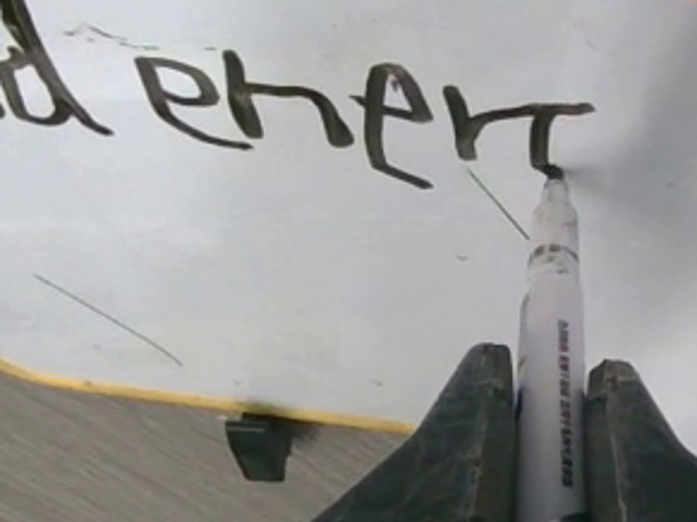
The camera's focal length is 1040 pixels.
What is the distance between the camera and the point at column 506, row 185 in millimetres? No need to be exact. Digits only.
198
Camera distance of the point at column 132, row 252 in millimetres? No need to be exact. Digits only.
267
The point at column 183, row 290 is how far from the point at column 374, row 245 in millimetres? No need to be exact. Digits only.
67
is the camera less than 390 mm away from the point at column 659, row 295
Yes.
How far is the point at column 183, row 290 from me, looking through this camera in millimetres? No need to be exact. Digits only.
280
